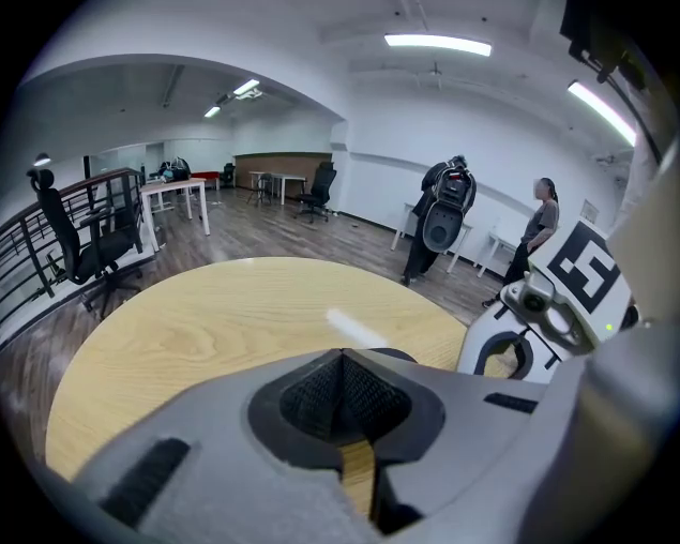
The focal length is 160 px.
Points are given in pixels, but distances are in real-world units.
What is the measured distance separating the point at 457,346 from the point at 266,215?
10.776 feet

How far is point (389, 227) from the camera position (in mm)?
3411

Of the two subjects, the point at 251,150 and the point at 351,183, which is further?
the point at 251,150

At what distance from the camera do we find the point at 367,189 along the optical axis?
3.294m

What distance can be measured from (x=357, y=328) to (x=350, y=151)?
389.7 cm

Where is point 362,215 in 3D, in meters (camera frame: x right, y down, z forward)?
(0.524, -1.311, 3.620)

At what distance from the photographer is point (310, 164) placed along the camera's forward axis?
11.943ft

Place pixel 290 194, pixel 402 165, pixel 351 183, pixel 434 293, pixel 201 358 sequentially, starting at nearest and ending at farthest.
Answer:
1. pixel 201 358
2. pixel 434 293
3. pixel 402 165
4. pixel 351 183
5. pixel 290 194

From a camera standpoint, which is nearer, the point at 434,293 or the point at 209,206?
the point at 434,293

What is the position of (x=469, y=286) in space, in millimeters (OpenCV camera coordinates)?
(1846, 211, 1942)

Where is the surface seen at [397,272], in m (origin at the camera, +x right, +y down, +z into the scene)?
(0.706, 0.007, 1.908)

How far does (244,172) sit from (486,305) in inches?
288.41

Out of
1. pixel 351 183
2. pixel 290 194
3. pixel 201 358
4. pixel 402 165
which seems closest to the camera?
pixel 201 358

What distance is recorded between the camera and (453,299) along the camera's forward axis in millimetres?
1610

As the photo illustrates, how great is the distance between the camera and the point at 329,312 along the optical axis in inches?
8.68

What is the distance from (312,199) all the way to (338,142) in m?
1.489

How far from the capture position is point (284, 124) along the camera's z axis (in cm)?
344.9

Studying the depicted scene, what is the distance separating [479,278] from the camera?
2.248 meters

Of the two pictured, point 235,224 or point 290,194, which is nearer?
point 235,224

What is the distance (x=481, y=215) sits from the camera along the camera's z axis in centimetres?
233.3

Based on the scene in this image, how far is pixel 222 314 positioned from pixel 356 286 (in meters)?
0.209

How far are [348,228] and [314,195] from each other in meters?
0.942

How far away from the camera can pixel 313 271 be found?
295 millimetres
